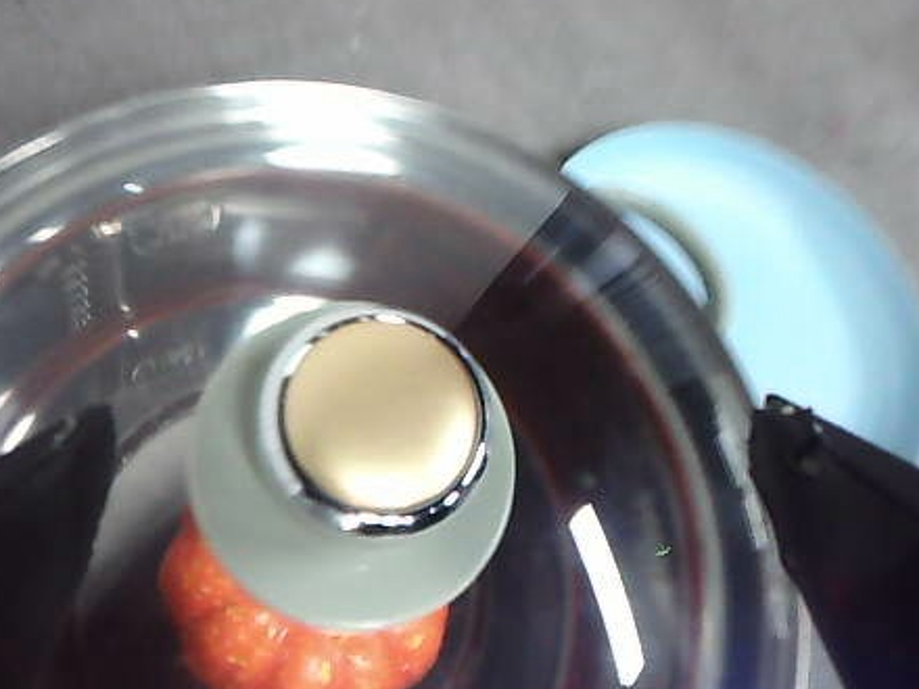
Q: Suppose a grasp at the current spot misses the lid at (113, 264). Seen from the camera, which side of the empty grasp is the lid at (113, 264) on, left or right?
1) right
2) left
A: 2) left
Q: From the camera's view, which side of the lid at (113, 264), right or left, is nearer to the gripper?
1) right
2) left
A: 1) right
